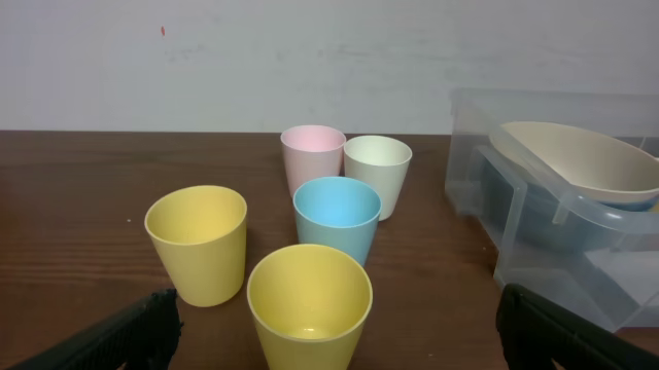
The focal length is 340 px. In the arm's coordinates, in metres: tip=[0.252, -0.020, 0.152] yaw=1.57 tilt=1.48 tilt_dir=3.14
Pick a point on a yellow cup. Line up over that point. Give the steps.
Yellow cup: at (196, 221)
Going straight down, the gripper lands: below the picture
Offset right in the picture ≈ -0.112 m
Offset up in the picture ≈ 0.170 m
Picture right, in the arm's axes = (cos(yaw), sin(yaw)) = (cos(1.57), sin(1.57)) = (0.001, 1.000)
Picture up, in the arm's axes = (-sin(yaw), cos(yaw)) = (-1.000, 0.001)
Move = offset right · picture right + offset up · picture up = -0.112 · (0.001, 1.000) + 0.170 · (-1.000, 0.001) = (-0.170, -0.112) m
Target = tip + move = (0.252, -0.020) + (-0.170, -0.112) = (0.082, -0.132) m
Length of the move = √((-0.170)² + (-0.112)²) = 0.204 m
Already lined up (within 0.02 m)? 0.204 ≥ 0.02, so no
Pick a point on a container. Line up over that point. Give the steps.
Container: at (578, 245)
Going straight down, the gripper lands: below the picture
Offset right in the picture ≈ 0.182 m
Offset up in the picture ≈ 0.118 m
Picture right, in the arm's axes = (cos(yaw), sin(yaw)) = (cos(1.57), sin(1.57)) = (0.001, 1.000)
Picture up, in the arm's axes = (-sin(yaw), cos(yaw)) = (-1.000, 0.001)
Move = offset right · picture right + offset up · picture up = 0.182 · (0.001, 1.000) + 0.118 · (-1.000, 0.001) = (-0.118, 0.182) m
Target = tip + move = (0.252, -0.020) + (-0.118, 0.182) = (0.134, 0.162) m
Length of the move = √((-0.118)² + 0.182²) = 0.217 m
Already lined up (within 0.02 m)? 0.217 ≥ 0.02, so no
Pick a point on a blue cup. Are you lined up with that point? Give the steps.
Blue cup: at (337, 204)
Going straight down, the gripper lands: below the picture
Offset right in the picture ≈ 0.012 m
Offset up in the picture ≈ 0.203 m
Picture right, in the arm's axes = (cos(yaw), sin(yaw)) = (cos(1.57), sin(1.57)) = (0.001, 1.000)
Picture up, in the arm's axes = (-sin(yaw), cos(yaw)) = (-1.000, 0.001)
Move = offset right · picture right + offset up · picture up = 0.012 · (0.001, 1.000) + 0.203 · (-1.000, 0.001) = (-0.203, 0.012) m
Target = tip + move = (0.252, -0.020) + (-0.203, 0.012) = (0.049, -0.008) m
Length of the move = √((-0.203)² + 0.012²) = 0.203 m
Lined up (within 0.02 m)? 0.203 ≥ 0.02, so no
